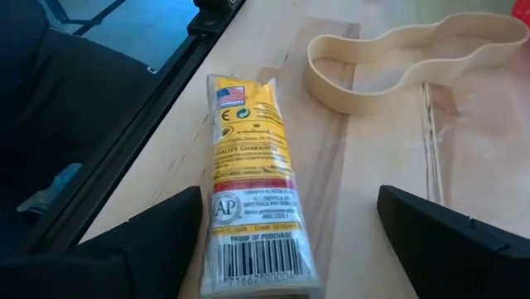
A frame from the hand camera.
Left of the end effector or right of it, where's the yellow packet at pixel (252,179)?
left
